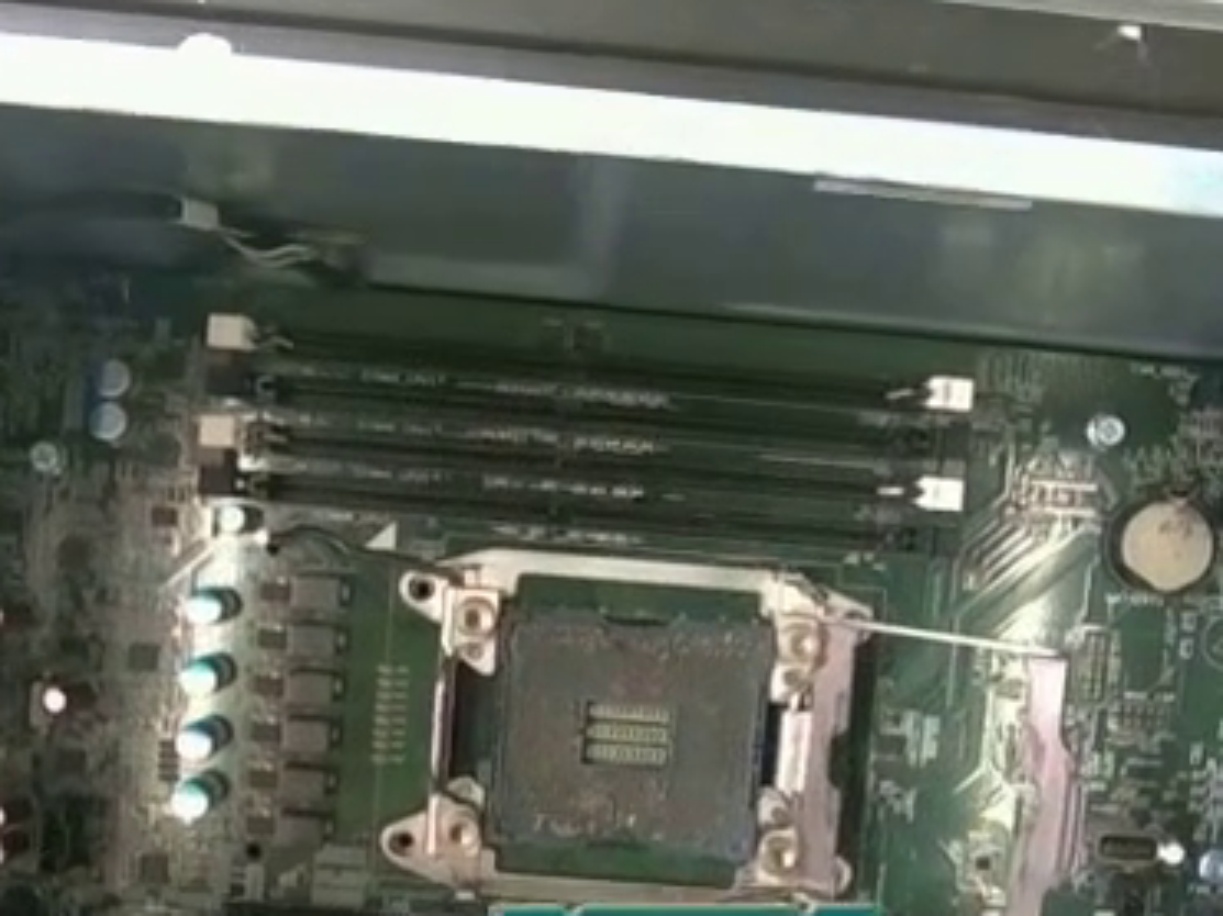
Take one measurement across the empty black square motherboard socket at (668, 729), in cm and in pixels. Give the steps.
Physical size ≈ 9.9 cm
Edge pixels: (392, 717), (847, 738)
Apparent size = √((847 − 392)² + (738 − 717)²) = 455 px
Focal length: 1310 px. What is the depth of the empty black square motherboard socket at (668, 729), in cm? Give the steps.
Depth = focal length × physical size ÷ apparent size = 1310 × 9.9 ÷ 455 = 28.5 cm
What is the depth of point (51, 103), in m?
0.132
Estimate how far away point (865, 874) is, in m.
0.291
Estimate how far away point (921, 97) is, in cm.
13.5
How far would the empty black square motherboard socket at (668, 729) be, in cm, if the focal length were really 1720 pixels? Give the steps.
Depth = focal length × physical size ÷ apparent size = 1720 × 9.9 ÷ 455 = 37.4 cm
